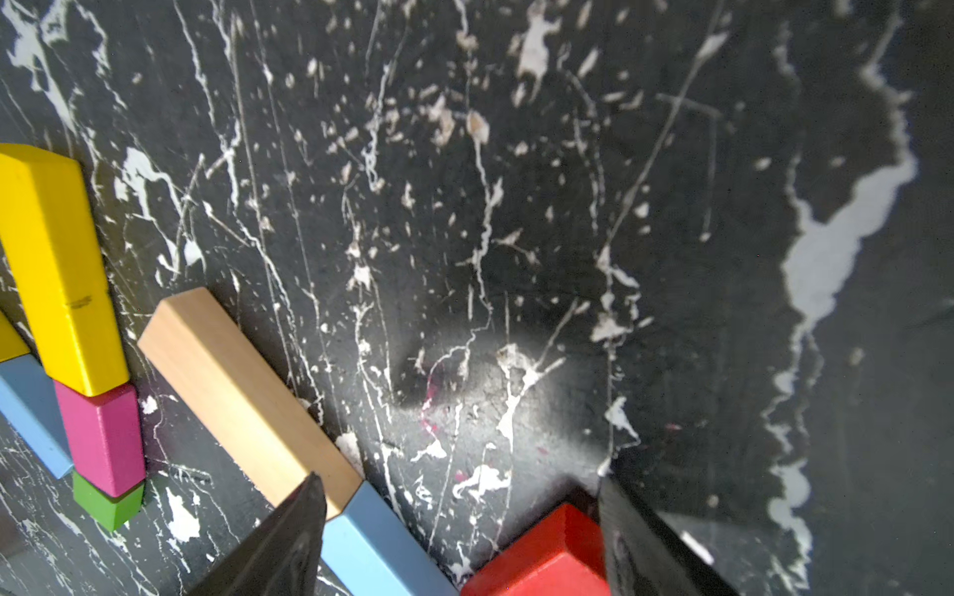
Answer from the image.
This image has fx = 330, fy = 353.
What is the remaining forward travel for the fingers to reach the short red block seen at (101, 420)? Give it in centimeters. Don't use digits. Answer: five centimetres
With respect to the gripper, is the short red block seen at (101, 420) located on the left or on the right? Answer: left
